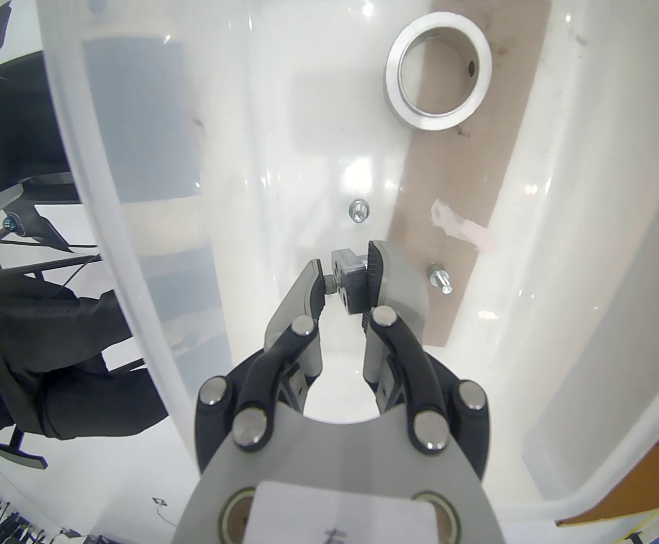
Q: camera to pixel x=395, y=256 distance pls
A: 0.113 metres
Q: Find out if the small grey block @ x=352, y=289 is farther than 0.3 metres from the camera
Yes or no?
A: No
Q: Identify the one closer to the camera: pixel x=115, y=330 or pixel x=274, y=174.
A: Pixel x=274, y=174
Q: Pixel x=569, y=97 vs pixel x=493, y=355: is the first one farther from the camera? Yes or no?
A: No
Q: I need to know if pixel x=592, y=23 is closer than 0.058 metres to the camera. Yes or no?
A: No
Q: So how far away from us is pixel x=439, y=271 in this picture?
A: 0.161 metres
